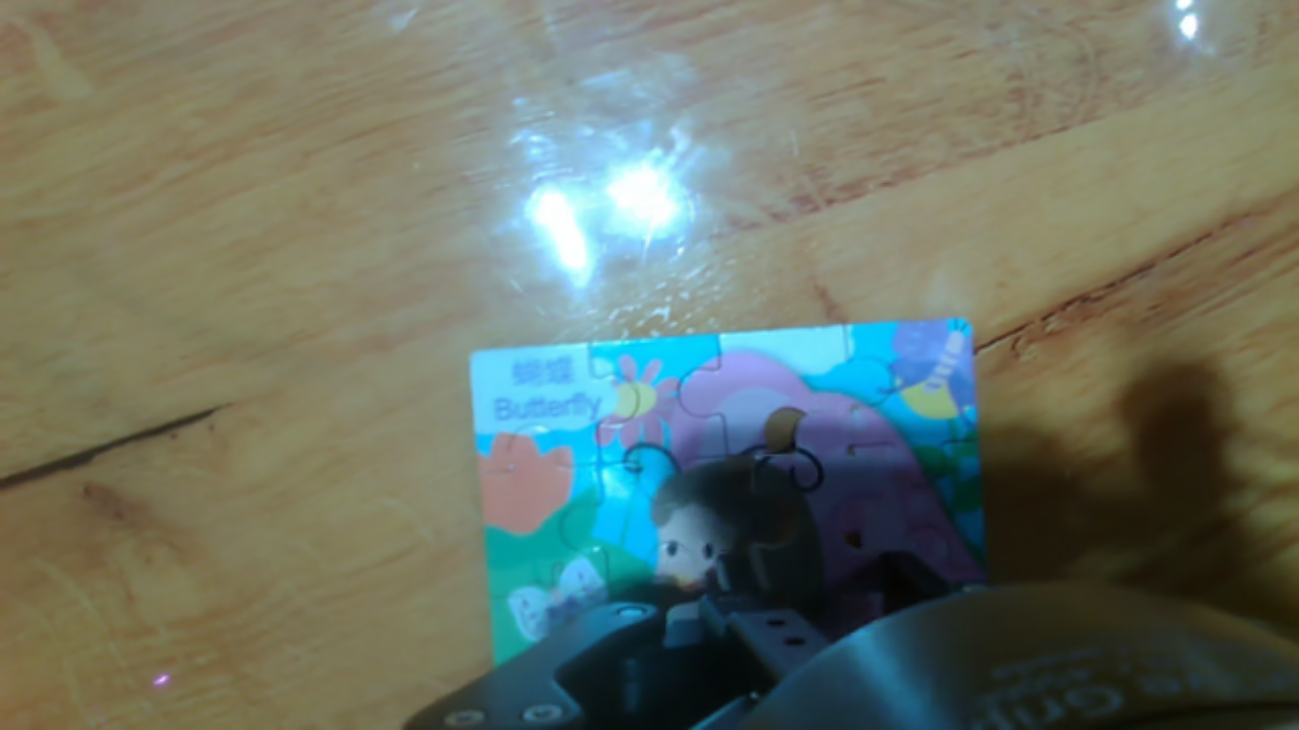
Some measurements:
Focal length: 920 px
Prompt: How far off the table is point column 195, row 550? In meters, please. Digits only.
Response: 0.000

